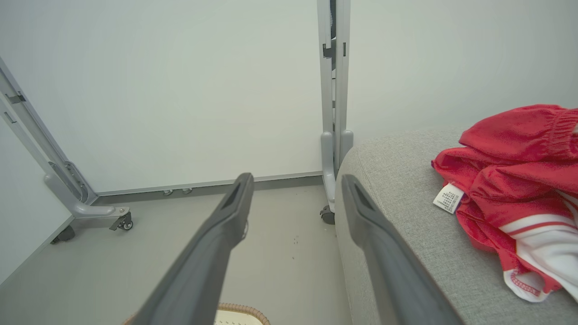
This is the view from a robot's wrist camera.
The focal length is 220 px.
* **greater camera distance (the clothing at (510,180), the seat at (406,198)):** The seat
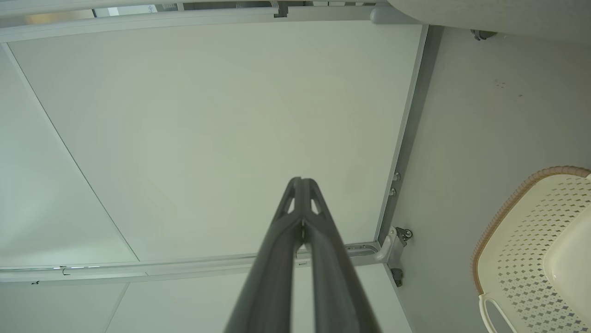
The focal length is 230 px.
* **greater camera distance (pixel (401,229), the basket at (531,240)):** Pixel (401,229)
